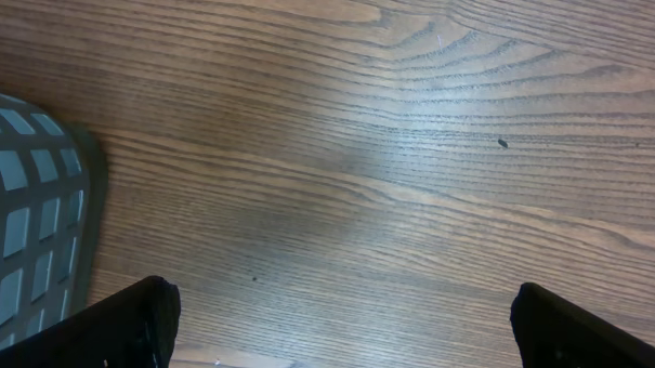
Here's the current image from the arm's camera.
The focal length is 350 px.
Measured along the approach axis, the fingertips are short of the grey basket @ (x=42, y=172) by 4 inches.
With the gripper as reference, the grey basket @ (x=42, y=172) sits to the left.
